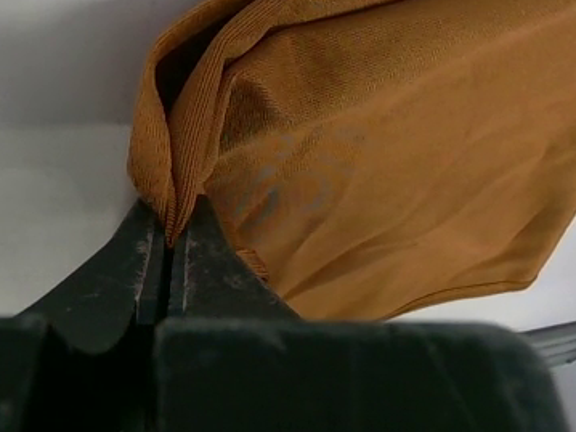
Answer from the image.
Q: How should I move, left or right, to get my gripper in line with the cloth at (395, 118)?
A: Should be right.
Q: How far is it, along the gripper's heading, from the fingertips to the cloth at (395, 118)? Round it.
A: Roughly 0.04 metres ahead of the tips.
